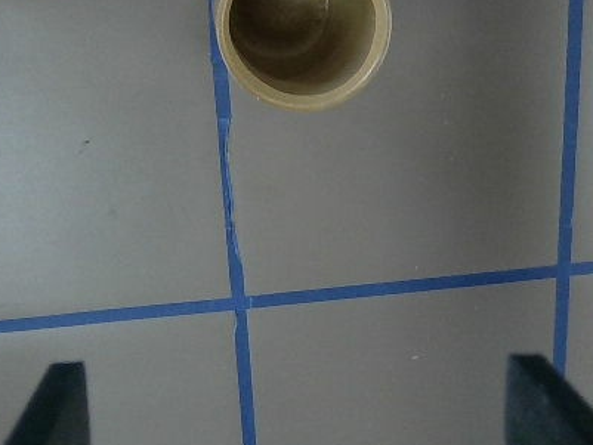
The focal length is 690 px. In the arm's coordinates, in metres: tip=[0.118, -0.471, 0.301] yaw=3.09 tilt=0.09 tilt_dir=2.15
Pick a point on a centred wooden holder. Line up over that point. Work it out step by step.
Centred wooden holder: at (302, 22)
Going straight down, the gripper lands at: (235, 128)
Offset right in the image ~ 0.042 m
Offset up in the image ~ 0.069 m
Image right, in the arm's axes = (cos(yaw), sin(yaw)) = (cos(3.09), sin(3.09)) = (-0.999, 0.052)
Image up, in the arm's axes = (-sin(yaw), cos(yaw)) = (-0.052, -0.999)
Move = offset right * image right + offset up * image up = 0.042 * (-0.999, 0.052) + 0.069 * (-0.052, -0.999) = (-0.046, -0.067) m
Target = tip + move = (0.118, -0.471) + (-0.046, -0.067) = (0.072, -0.538) m
Distance to move = sqrt((-0.046)**2 + (-0.067)**2) = 0.081 m
Lined up already (within 0.02 m)? 0.081 >= 0.02, so no
